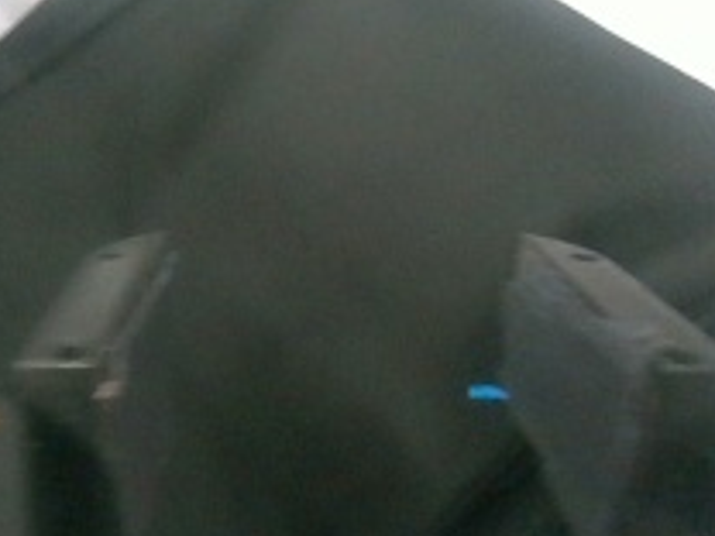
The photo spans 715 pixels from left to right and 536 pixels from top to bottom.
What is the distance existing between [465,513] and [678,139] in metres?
0.11

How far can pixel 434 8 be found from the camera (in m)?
0.22

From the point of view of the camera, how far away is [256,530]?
151 mm

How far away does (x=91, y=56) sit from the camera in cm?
21.1

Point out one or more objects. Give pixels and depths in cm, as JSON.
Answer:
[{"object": "cloth", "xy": [362, 101], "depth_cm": 20.3}]

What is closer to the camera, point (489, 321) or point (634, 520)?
point (634, 520)

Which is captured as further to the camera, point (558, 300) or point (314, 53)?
point (314, 53)

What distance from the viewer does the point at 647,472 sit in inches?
2.91

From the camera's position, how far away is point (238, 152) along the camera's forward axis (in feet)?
0.64

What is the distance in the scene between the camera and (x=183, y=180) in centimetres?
19.2

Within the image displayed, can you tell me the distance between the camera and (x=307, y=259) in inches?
7.11

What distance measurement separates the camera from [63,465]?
0.233 ft

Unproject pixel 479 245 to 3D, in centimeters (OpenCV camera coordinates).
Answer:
(2.8, -0.5, 18.1)

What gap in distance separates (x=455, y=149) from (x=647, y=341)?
125 mm

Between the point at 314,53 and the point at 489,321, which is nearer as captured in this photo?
the point at 489,321

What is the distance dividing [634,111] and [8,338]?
16.8 centimetres

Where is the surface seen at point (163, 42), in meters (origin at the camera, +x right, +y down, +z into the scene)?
(-0.057, -0.066, 0.211)

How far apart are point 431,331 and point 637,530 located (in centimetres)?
9.7
